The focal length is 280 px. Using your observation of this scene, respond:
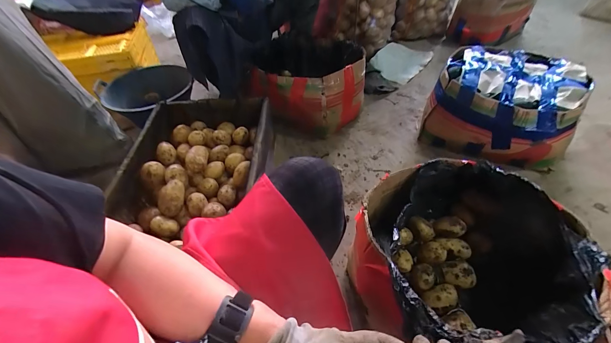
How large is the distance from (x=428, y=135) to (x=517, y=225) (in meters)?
0.49

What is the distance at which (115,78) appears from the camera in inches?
59.09

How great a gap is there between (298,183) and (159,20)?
2.28m

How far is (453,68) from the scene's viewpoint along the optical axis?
3.418ft

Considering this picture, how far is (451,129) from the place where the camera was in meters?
1.03

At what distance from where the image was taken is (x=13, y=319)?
0.14m

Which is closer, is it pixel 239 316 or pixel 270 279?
pixel 239 316

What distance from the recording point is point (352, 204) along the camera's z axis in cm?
96.4

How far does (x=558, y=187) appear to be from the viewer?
3.210ft

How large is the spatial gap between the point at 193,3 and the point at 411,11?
1565 millimetres

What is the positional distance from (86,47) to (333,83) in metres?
1.31

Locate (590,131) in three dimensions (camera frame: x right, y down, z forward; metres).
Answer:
(1.191, -0.167, 1.177)

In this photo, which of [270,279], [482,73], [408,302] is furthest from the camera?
[482,73]

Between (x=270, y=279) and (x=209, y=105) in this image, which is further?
(x=209, y=105)

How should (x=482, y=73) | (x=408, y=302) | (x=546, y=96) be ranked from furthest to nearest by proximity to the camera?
(x=482, y=73)
(x=546, y=96)
(x=408, y=302)

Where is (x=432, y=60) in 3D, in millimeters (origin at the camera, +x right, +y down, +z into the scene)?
(793, -693, 1762)

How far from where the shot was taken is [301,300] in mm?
407

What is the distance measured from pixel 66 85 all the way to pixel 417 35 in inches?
77.17

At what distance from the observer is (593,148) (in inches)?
43.25

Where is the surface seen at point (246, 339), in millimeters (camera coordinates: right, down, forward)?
(-63, 178, 298)

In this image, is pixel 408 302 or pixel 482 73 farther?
pixel 482 73

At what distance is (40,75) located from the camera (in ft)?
2.71

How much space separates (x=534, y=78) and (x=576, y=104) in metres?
0.16
